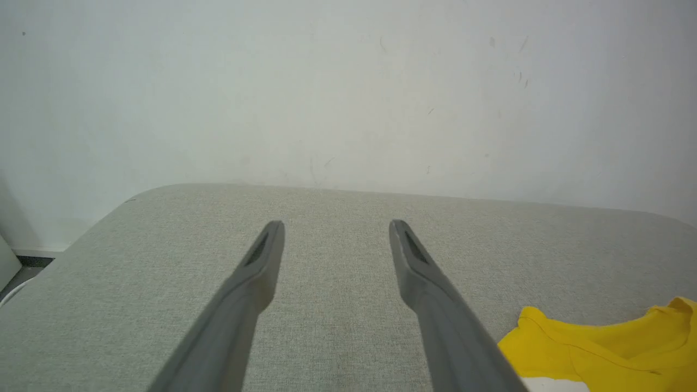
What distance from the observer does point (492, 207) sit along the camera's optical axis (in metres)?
0.447

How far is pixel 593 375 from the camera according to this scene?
0.189 meters

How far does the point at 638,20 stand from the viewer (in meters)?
0.475

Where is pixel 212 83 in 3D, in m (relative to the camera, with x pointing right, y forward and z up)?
(-0.252, 0.507, 0.203)

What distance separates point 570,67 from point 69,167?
1078 mm

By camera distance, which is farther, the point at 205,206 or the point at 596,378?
the point at 205,206

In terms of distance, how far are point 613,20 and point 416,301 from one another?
72.3 cm

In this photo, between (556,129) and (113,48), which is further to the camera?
(556,129)

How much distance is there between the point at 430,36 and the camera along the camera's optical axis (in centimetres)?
48.2

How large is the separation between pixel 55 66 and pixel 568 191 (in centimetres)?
114.8

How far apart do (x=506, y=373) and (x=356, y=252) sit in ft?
0.842

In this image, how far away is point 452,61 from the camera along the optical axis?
1.656 ft

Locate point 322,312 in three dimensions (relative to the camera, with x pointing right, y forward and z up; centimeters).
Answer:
(-2.0, 23.5, -10.7)

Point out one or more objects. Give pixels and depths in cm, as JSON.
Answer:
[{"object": "shirt", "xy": [598, 348], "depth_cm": 20.5}]

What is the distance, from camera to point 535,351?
20.6 centimetres

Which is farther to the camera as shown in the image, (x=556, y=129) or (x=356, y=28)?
(x=556, y=129)

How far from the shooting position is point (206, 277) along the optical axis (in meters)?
0.263

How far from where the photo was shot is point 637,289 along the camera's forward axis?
288 mm
